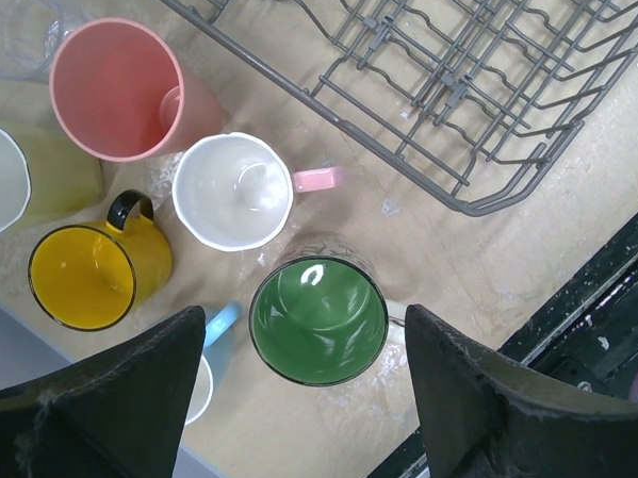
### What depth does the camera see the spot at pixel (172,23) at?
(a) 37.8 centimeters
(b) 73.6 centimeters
(a)

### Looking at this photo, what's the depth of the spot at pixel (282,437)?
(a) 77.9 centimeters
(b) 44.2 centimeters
(b)

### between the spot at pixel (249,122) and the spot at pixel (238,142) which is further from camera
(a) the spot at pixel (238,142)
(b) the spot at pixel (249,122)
(b)

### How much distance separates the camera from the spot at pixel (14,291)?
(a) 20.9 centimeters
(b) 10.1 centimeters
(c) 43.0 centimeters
(c)

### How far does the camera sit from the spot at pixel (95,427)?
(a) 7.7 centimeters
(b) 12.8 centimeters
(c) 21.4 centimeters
(a)

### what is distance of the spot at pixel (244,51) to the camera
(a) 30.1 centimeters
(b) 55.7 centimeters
(a)

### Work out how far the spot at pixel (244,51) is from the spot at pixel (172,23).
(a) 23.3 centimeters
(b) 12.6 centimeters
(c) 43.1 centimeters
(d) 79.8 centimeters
(b)

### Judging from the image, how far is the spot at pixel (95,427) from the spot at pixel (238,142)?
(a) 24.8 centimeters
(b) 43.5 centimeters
(a)

